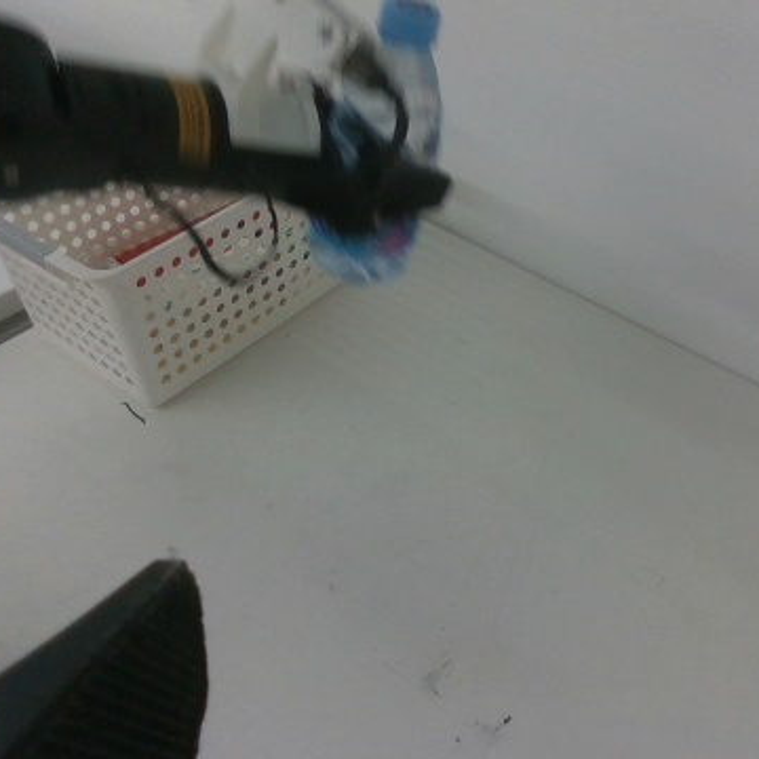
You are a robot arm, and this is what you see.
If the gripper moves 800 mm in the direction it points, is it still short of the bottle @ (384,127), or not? No.
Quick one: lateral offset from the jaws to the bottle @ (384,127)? Around 0.038 m left.
